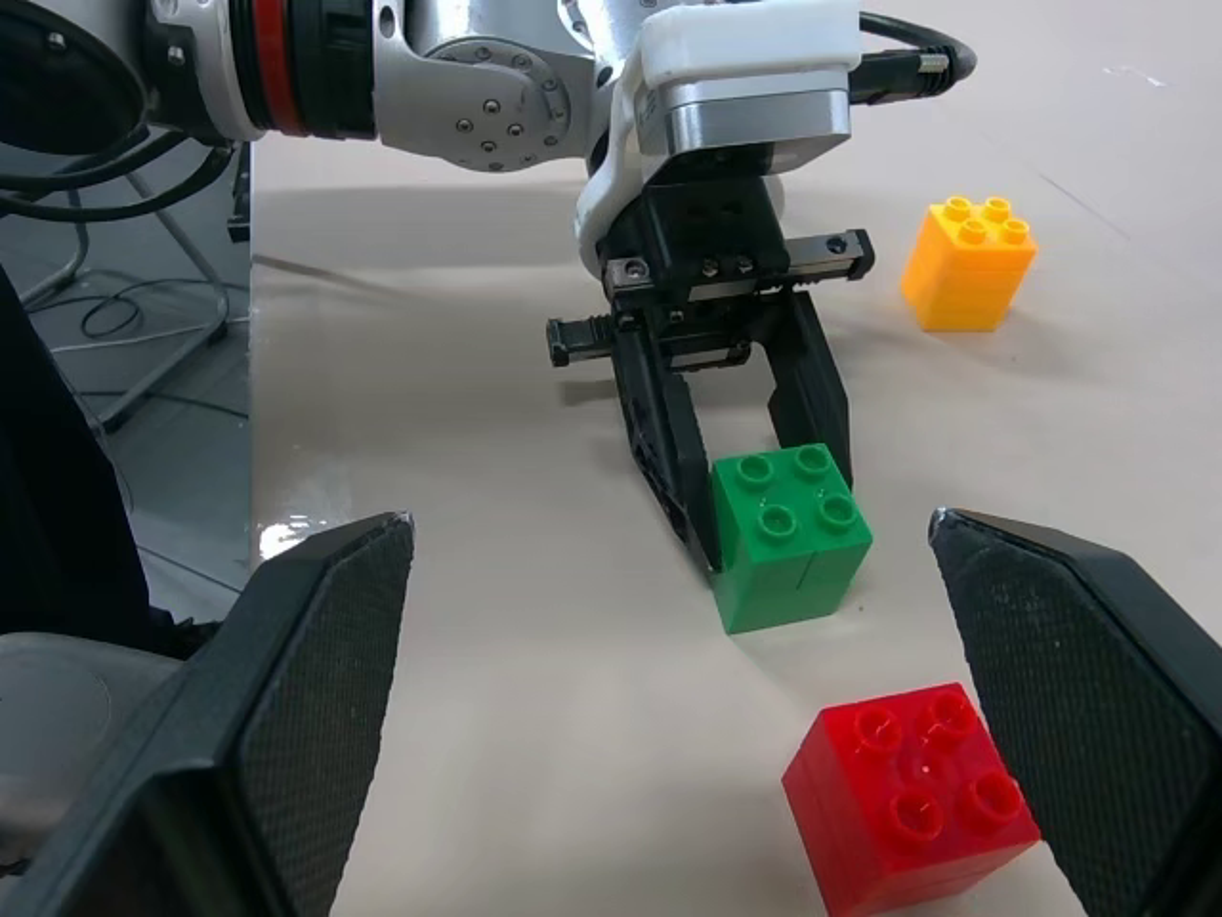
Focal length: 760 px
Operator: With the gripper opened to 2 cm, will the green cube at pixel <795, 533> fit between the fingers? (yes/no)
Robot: no
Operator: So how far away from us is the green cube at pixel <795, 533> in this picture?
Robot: approximately 17.7 cm
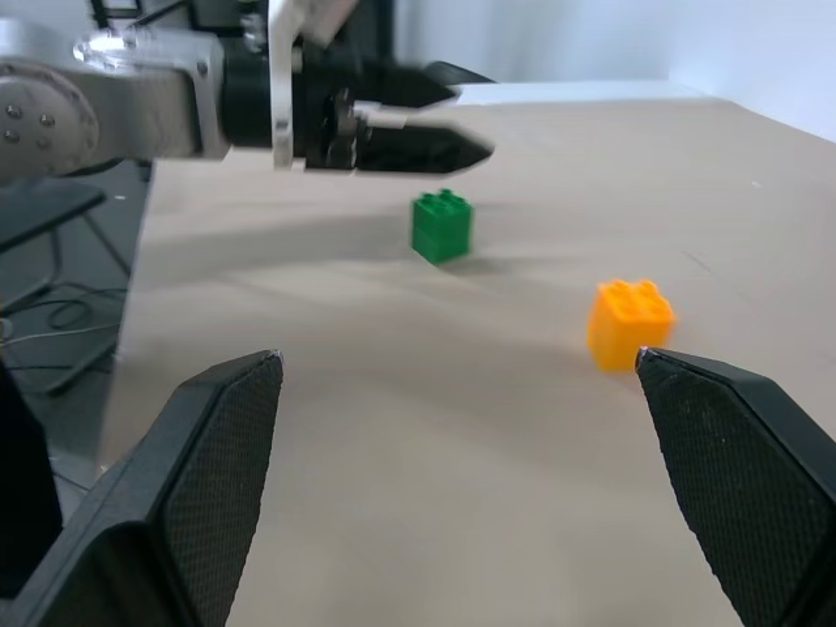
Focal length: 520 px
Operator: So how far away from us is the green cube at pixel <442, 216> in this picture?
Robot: approximately 32.9 cm
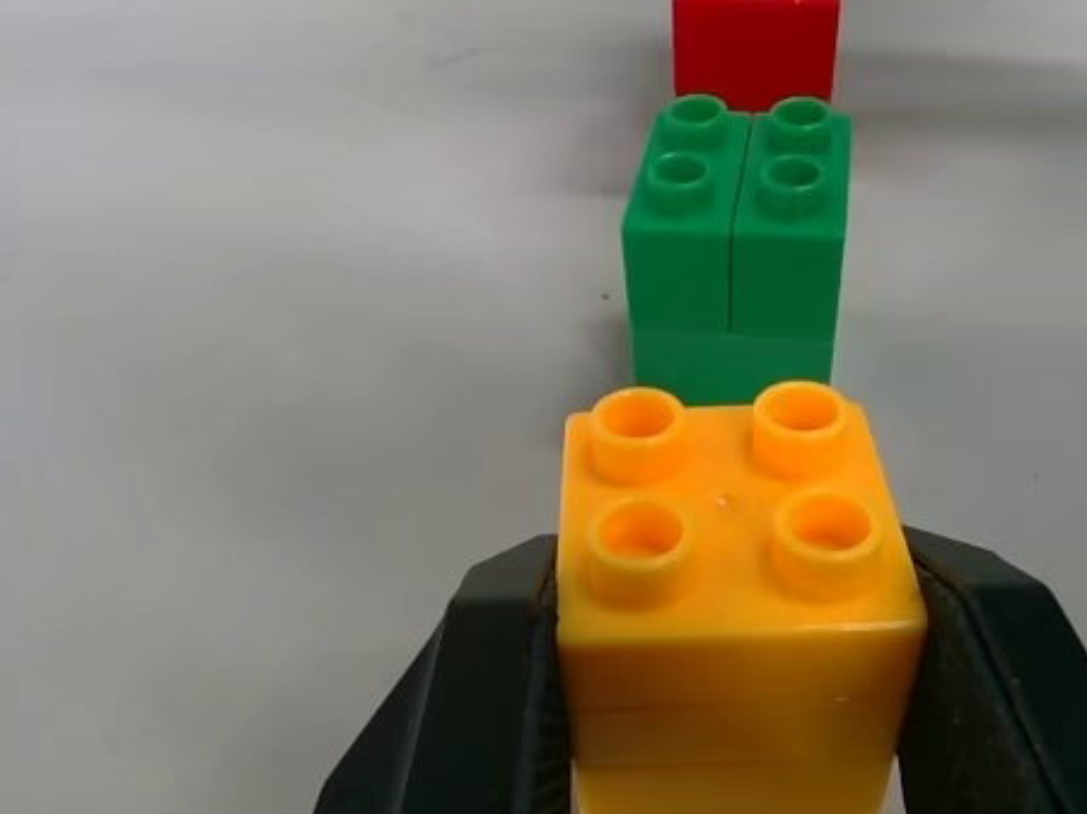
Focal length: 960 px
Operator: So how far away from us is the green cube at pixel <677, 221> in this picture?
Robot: approximately 13.2 cm
